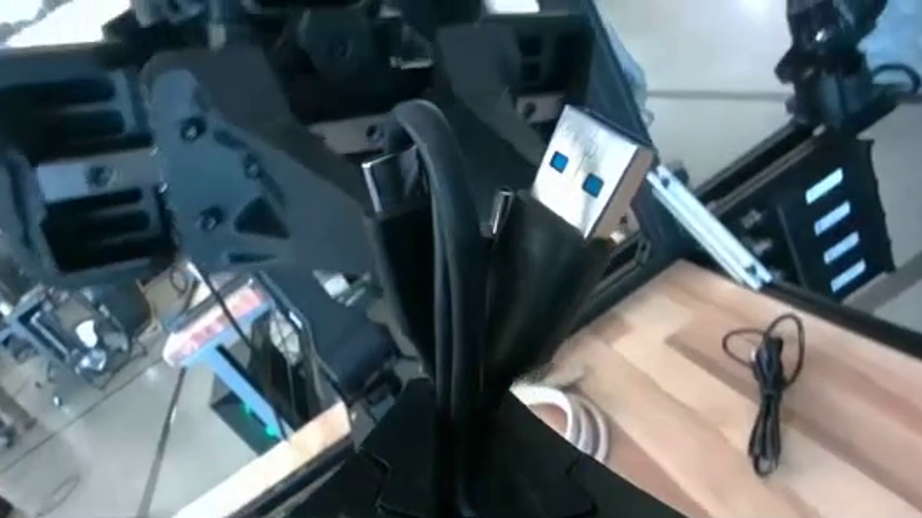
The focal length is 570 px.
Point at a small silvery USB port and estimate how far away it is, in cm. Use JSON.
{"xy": [596, 164], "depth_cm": 8.7}
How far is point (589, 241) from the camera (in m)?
0.087
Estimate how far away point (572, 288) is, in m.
0.089
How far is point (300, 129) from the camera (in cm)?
13.8
